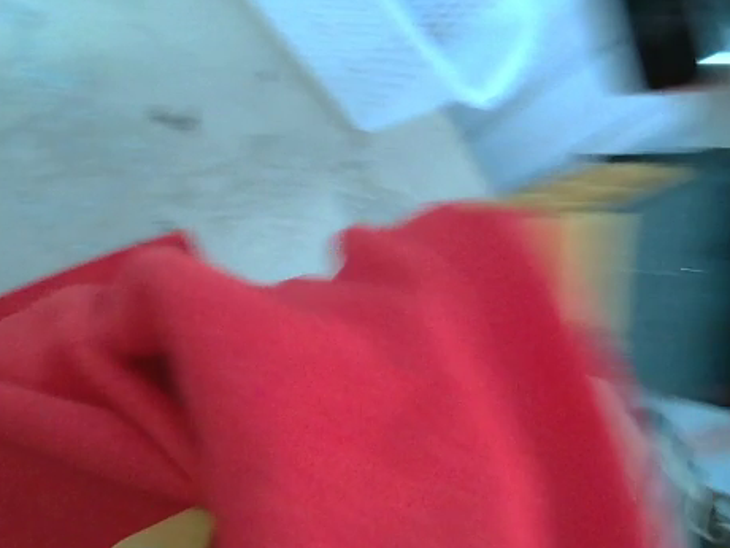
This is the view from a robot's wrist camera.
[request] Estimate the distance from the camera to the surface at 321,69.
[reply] 17.8 in
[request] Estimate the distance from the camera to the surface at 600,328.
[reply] 5.3 in
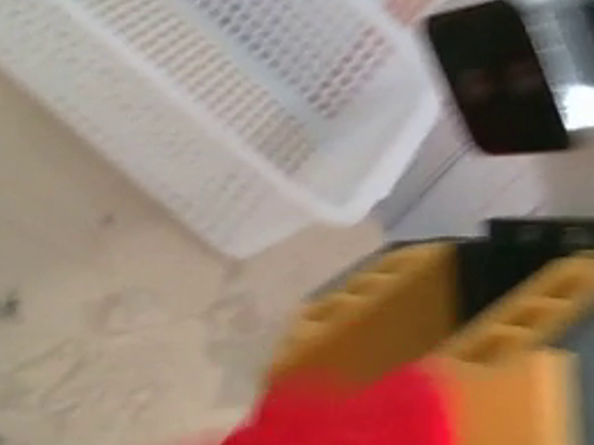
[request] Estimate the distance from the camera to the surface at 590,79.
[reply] 8.0 in
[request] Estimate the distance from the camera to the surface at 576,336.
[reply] 6.2 in
